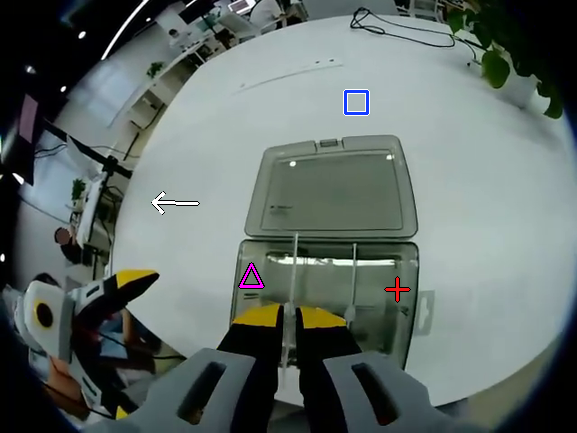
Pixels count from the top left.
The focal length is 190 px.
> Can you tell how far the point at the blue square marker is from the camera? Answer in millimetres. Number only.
241
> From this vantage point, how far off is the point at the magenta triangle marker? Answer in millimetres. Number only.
188
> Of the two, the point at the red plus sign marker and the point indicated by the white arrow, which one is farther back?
point indicated by the white arrow
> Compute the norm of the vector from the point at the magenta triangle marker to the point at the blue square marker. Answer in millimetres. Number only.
281
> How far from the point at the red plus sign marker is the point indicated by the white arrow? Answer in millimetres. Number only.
487
